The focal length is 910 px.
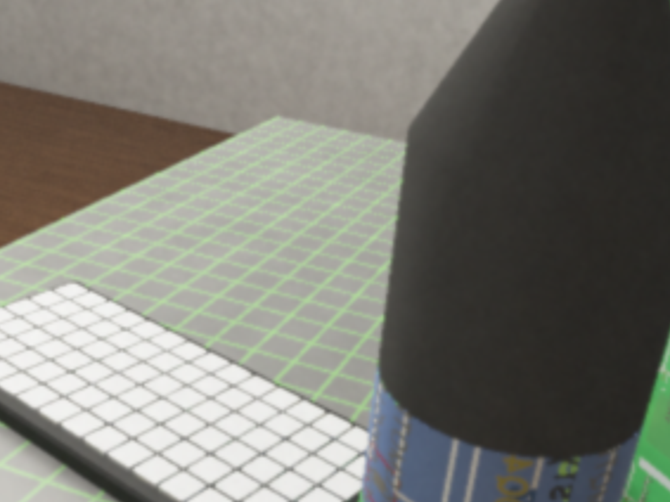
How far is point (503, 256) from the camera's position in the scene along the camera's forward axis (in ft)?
0.766

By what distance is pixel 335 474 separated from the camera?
46.6 cm

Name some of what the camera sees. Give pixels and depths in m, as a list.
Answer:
- bottle (524, 337): 0.239 m

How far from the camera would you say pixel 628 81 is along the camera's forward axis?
22.6 centimetres

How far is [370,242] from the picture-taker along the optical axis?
0.802 m

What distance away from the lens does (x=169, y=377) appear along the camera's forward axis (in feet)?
1.753
